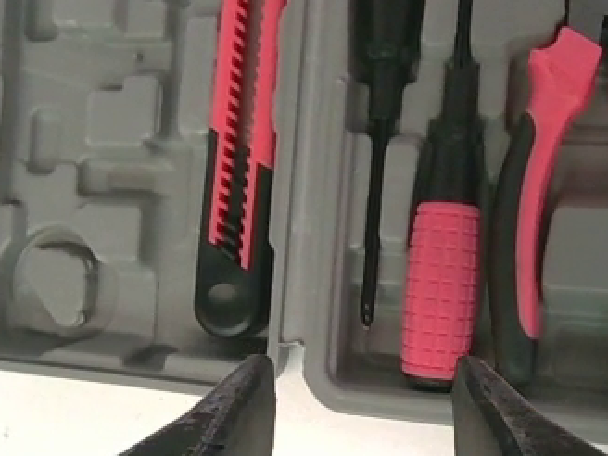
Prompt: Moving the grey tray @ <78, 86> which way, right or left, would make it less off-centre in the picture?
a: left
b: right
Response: b

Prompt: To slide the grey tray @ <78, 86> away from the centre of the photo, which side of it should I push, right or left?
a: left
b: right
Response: b

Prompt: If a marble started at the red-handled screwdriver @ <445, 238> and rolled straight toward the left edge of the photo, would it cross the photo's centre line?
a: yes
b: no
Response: a

